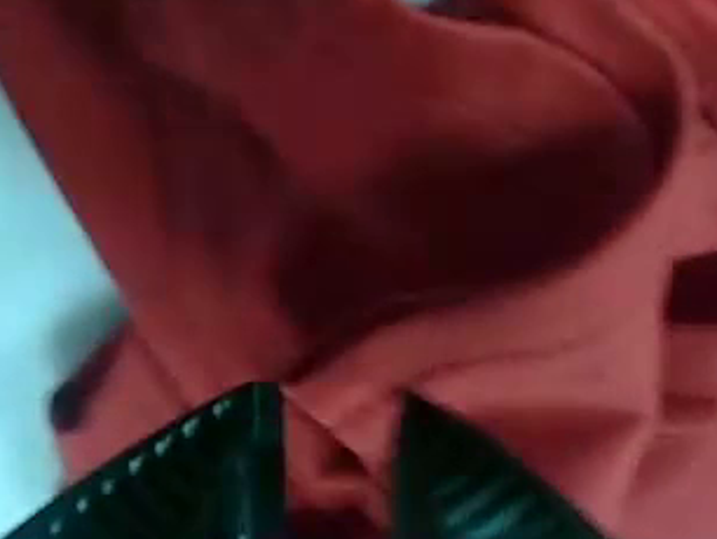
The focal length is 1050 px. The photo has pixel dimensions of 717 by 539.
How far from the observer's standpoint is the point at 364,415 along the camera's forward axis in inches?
5.26

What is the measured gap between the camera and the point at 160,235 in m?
0.16

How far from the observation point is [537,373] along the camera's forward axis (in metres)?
0.13

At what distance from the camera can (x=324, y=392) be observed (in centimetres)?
13.3

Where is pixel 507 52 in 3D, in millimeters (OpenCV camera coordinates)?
(18, -26, 129)

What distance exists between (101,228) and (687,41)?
89mm

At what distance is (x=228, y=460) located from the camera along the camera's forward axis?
117 millimetres

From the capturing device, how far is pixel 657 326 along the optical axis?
0.14 m

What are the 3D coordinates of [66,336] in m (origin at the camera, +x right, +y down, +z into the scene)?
(-0.045, 0.010, 0.161)

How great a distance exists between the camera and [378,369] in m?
0.13

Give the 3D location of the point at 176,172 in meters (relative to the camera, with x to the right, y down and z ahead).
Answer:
(-0.027, -0.014, 0.155)

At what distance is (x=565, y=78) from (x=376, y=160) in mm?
26

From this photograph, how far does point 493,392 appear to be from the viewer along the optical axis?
0.433 feet

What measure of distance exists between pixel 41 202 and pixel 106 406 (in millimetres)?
32

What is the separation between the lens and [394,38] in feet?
0.42
